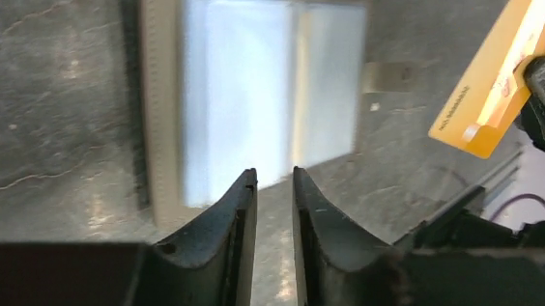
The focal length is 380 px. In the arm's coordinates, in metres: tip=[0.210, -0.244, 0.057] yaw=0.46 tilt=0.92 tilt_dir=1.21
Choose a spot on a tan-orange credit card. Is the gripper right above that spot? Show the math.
Tan-orange credit card: at (535, 25)
Where the gripper would land: (214, 155)
Gap right in the image: about 0.130 m
Gap up in the image: about 0.057 m
Image right, in the arm's axes = (cos(yaw), sin(yaw)) = (cos(0.46), sin(0.46)) = (0.896, 0.444)
Image up, in the arm's axes = (-sin(yaw), cos(yaw)) = (-0.444, 0.896)
Move = gap right * image right + gap up * image up = 0.130 * (0.896, 0.444) + 0.057 * (-0.444, 0.896) = (0.091, 0.109) m
Target = tip + move = (0.210, -0.244) + (0.091, 0.109) = (0.301, -0.135) m
Distance to move = sqrt(0.091^2 + 0.109^2) = 0.142 m
Lined up (within 0.02 m)? 0.142 >= 0.02, so no
